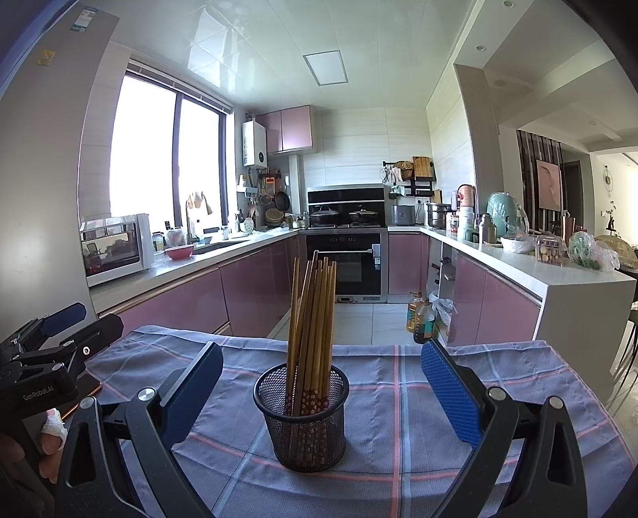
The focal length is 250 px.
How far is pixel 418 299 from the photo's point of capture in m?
1.77

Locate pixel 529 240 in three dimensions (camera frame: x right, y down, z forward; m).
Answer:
(0.859, -0.145, 0.724)

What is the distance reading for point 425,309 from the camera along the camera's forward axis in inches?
65.65

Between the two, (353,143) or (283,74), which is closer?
(283,74)

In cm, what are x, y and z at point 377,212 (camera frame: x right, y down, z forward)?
(61.1, -67.8, 252.2)

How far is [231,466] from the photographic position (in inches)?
7.63

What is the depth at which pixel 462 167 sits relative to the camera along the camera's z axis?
1.60 meters

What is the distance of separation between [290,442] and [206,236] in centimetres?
187.8

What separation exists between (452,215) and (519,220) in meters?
0.57

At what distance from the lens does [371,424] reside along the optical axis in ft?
0.83

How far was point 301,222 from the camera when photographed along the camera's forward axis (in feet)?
8.91

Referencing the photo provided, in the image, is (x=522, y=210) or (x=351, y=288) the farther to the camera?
(x=351, y=288)

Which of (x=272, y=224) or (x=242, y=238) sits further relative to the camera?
(x=272, y=224)

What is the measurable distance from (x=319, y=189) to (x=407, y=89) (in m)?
1.55

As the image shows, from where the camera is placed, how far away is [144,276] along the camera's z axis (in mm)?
764

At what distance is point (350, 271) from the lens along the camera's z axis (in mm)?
2442

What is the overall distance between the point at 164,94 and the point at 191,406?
7.218 ft
